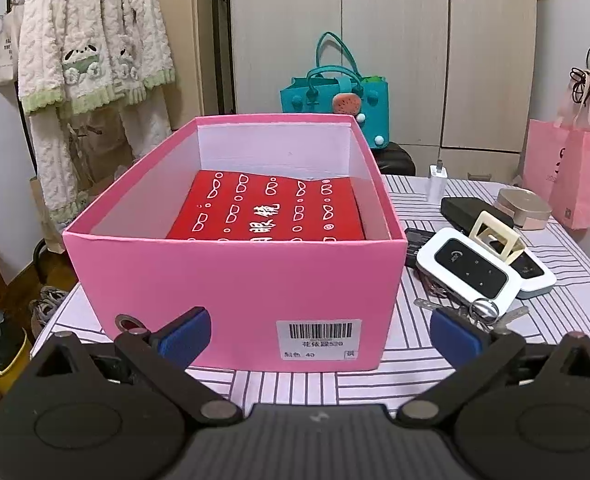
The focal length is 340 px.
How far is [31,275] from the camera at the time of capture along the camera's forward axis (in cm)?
129.2

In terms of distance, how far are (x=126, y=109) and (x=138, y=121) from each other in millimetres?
74

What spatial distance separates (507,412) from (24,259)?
180.2cm

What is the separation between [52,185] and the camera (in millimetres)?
840

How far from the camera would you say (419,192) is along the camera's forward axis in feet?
1.555

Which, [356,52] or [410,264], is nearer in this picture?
[410,264]

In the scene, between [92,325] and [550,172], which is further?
[550,172]

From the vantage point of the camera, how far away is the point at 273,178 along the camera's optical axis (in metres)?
0.439

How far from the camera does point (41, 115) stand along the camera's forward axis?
0.723 m

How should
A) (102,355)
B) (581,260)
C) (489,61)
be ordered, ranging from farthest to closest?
(489,61), (581,260), (102,355)

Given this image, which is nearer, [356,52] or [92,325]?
[92,325]

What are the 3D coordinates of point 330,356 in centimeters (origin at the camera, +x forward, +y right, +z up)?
(21.6, 2.3, -7.6)

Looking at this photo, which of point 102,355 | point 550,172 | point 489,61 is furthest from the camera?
point 489,61

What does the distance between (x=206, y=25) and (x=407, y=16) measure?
0.738 meters

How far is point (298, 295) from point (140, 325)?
0.113m

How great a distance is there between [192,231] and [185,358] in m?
0.254

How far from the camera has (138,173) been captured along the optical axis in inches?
11.18

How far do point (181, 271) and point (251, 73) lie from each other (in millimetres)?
1040

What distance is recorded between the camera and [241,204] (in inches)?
15.55

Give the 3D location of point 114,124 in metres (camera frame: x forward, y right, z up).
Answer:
(1.227, -0.757, 0.470)

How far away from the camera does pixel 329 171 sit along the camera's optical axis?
44.3cm

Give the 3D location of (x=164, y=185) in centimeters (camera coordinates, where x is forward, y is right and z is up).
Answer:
(33.9, -13.8, 5.6)

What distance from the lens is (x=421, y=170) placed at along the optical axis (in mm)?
1183
